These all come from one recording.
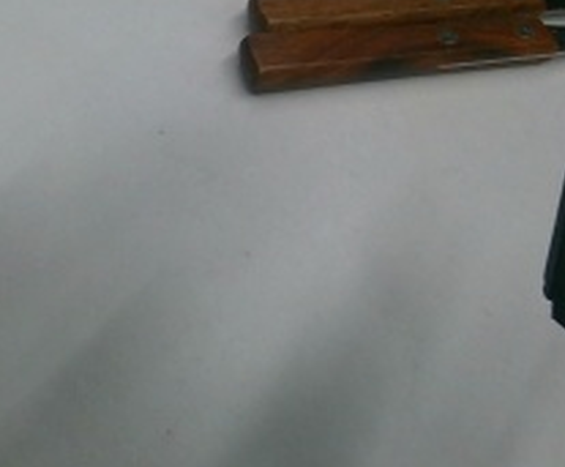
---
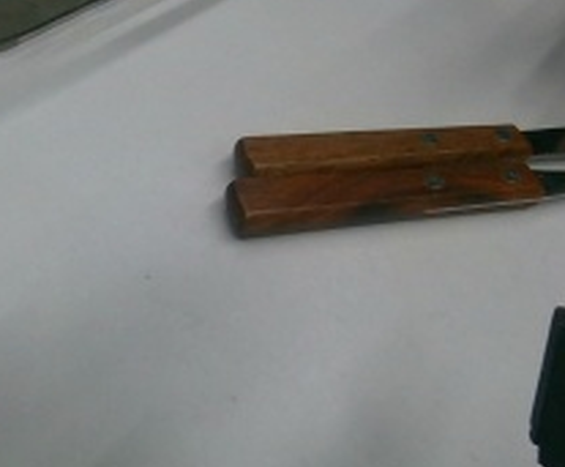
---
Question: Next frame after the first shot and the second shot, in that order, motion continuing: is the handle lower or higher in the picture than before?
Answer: Lower

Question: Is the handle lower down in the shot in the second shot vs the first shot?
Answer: Yes

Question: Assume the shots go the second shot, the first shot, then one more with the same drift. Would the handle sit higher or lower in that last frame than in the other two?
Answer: Higher

